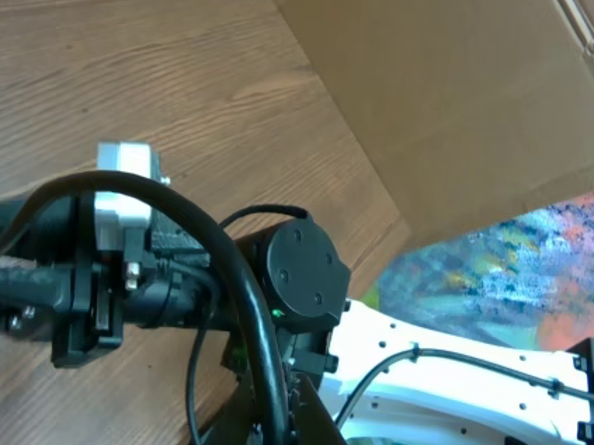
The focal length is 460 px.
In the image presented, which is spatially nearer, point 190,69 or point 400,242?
point 190,69

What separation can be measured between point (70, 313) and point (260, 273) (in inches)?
3.96

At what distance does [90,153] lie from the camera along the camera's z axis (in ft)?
1.920

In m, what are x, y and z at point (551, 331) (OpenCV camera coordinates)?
(0.533, 0.230, 0.966)

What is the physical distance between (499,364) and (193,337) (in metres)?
0.395

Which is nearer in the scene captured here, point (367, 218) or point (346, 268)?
point (346, 268)

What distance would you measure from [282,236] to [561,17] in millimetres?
674

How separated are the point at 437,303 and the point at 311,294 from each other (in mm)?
901

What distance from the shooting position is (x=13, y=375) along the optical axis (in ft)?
1.505

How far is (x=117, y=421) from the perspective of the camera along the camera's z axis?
1.676 ft

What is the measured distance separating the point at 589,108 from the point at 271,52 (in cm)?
55.5

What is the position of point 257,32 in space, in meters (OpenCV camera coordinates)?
(-0.077, -0.364, 0.879)

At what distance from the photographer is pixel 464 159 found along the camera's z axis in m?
0.881

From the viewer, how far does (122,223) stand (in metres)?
0.213

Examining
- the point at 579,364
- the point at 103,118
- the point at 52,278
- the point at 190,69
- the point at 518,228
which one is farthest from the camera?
the point at 518,228

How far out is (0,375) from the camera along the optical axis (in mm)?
452

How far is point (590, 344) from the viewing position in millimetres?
345

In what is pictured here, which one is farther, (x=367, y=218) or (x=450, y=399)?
(x=367, y=218)

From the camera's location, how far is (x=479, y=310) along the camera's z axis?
1038 mm

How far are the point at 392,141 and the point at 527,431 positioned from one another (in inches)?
27.33

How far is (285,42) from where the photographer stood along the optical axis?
3.040ft

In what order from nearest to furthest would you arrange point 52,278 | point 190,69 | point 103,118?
point 52,278 < point 103,118 < point 190,69

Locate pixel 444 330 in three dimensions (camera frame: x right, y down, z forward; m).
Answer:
(0.357, 0.263, 1.117)
